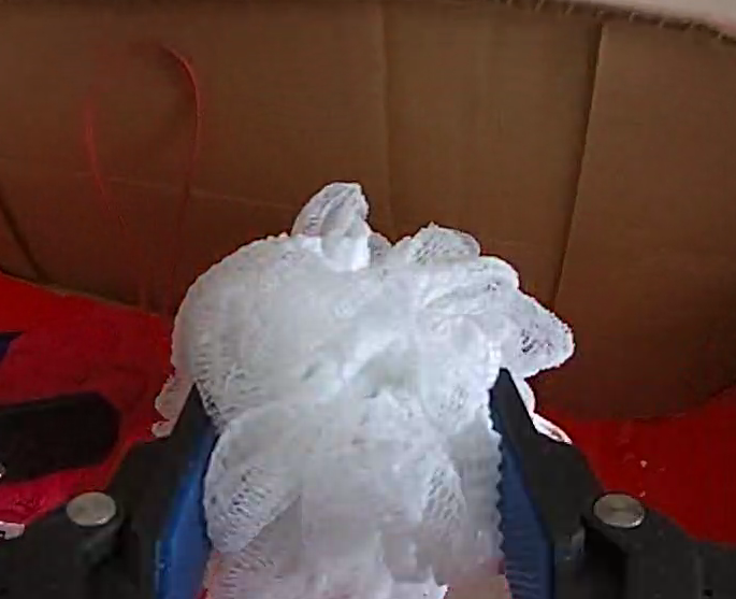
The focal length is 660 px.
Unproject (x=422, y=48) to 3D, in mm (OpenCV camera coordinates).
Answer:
(12, -54, 136)

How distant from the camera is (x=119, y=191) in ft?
0.667

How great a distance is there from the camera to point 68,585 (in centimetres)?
6.3

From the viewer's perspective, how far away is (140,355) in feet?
0.792

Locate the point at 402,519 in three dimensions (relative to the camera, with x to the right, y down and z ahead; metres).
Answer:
(0.005, 0.030, 0.086)

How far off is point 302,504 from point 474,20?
100mm

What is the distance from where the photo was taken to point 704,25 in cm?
11.1

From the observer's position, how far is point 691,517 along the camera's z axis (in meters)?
0.179

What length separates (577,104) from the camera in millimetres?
135

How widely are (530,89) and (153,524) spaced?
11.4cm

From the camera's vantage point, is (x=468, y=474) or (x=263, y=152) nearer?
(x=468, y=474)

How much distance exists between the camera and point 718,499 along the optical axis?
17.4 centimetres

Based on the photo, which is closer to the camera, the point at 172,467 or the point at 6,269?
the point at 172,467

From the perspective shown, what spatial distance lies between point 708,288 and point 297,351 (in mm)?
122

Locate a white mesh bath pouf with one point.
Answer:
[351,421]

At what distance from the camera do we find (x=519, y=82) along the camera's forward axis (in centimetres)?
13.6

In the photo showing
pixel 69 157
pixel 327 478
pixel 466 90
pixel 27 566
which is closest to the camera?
pixel 27 566

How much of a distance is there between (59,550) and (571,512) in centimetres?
6.3
